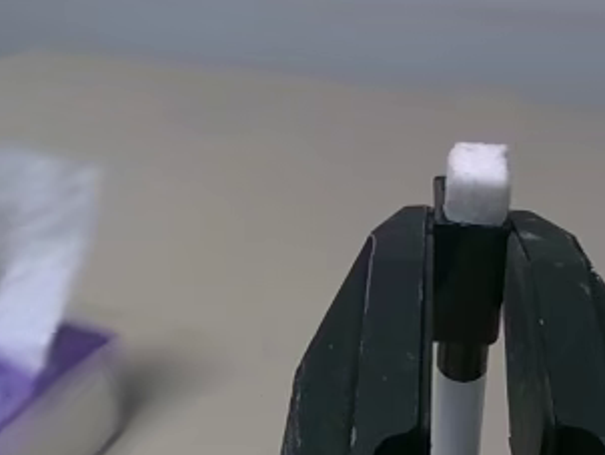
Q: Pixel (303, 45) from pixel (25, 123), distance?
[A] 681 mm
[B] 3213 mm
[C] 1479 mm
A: [A] 681 mm
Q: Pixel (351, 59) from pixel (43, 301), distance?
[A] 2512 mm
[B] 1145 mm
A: [B] 1145 mm
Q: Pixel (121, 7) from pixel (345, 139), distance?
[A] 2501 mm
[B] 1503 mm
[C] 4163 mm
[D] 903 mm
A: [D] 903 mm
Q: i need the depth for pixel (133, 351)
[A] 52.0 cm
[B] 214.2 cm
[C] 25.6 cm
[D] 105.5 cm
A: [A] 52.0 cm
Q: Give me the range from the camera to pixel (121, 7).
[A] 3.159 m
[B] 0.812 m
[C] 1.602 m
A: [C] 1.602 m
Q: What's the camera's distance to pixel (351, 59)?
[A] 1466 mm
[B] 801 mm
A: [A] 1466 mm
